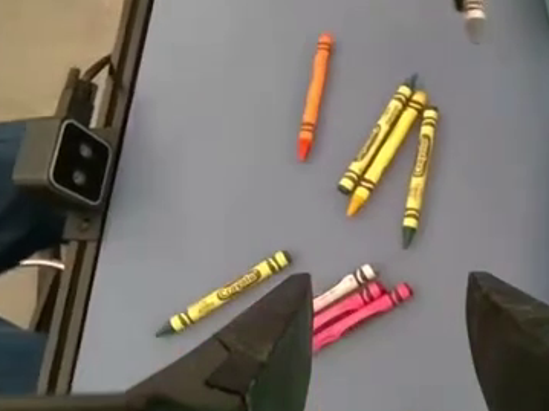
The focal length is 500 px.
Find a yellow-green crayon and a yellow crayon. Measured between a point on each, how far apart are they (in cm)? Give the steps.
Yellow-green crayon: pixel (272, 265), depth ≈ 29.1 cm
Yellow crayon: pixel (415, 106), depth ≈ 31.0 cm
Gap in the image plane ≈ 13.0 cm
Depth gap = 31.0 - 29.1 = 1.9 cm
Total distance = sqrt(gap in the image plane^2 + depth gap^2) = sqrt(13.0^2 + 1.9^2) = 13.1 cm
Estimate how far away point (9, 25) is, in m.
1.45
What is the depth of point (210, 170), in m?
0.32
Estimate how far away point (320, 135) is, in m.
0.32
